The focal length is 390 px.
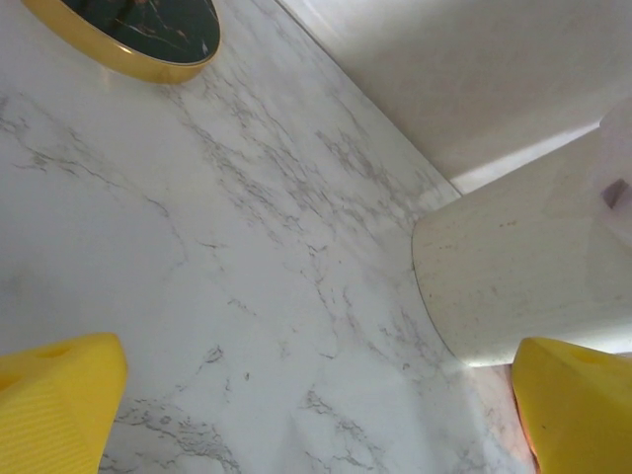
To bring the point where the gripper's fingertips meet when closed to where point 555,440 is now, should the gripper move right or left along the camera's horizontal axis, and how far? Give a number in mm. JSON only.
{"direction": "right", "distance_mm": 50}

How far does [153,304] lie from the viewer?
212 millimetres

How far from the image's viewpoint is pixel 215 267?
0.254m

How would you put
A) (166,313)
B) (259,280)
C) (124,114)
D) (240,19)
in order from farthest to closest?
(240,19) → (259,280) → (124,114) → (166,313)

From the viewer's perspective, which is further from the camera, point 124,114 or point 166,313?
point 124,114

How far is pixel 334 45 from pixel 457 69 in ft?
0.601

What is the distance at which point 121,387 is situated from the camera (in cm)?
9.4

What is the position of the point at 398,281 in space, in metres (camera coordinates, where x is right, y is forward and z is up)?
(0.095, 0.440, -0.053)

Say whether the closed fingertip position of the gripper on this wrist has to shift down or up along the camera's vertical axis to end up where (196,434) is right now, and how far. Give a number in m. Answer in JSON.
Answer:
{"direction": "down", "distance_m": 0.076}

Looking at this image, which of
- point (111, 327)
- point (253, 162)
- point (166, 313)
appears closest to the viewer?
point (111, 327)

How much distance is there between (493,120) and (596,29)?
17.2cm

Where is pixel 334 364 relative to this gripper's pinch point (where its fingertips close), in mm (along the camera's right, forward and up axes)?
(15, 211, -73)

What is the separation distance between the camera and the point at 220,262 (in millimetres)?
258

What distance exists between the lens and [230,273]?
26.1 centimetres

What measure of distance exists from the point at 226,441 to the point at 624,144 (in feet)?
1.291

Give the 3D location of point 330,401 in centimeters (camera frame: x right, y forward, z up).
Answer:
(1.2, 28.8, -12.4)

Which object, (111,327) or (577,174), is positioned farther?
(577,174)

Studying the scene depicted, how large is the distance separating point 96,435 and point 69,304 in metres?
0.118

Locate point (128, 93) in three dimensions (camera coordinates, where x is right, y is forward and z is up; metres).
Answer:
(-0.122, 0.252, 0.093)

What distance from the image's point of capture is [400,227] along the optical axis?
19.54 inches

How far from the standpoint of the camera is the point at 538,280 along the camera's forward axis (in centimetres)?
38.5

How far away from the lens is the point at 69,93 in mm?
220

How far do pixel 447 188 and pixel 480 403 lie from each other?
1.267 ft

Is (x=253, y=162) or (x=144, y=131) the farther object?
(x=253, y=162)

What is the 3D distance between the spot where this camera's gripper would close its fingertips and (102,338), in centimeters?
5.0

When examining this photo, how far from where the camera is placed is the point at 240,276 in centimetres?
26.7

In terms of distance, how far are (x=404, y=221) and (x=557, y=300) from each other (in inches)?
7.86
